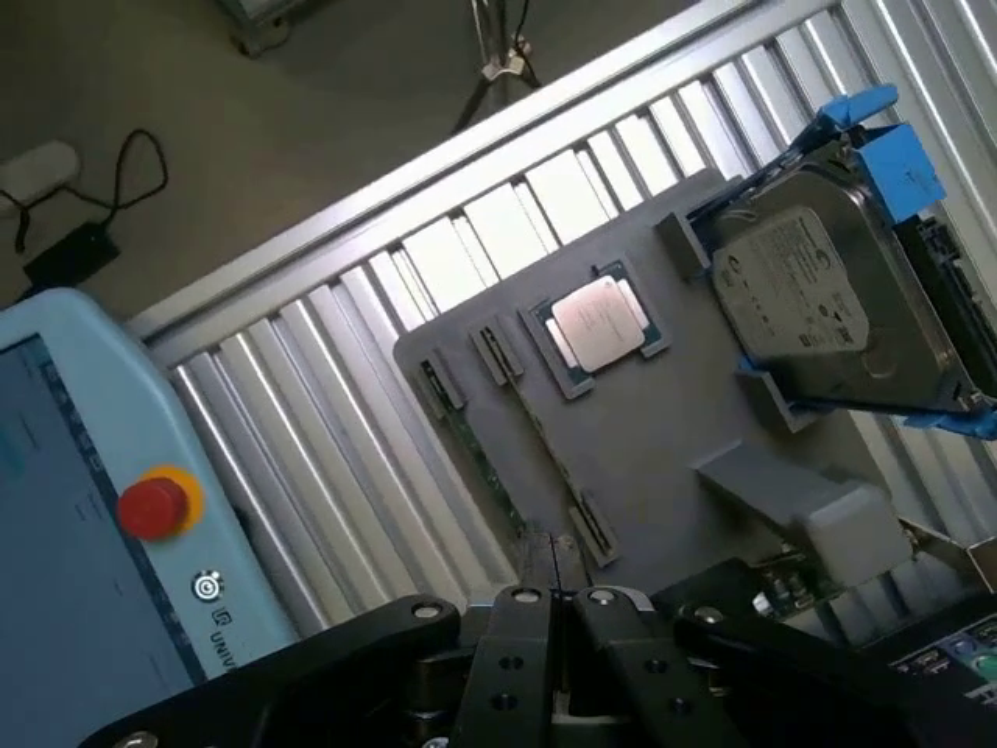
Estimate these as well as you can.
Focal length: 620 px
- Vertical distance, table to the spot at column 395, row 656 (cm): 25.8
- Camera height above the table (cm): 35.2
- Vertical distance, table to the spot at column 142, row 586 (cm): 3.7
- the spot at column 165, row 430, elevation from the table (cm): 4.2
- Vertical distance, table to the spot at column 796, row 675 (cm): 26.4
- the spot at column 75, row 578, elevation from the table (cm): 3.6
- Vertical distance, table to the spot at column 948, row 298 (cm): 15.8
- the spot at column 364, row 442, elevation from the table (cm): 0.0
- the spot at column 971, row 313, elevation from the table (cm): 15.9
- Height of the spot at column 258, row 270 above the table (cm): 0.0
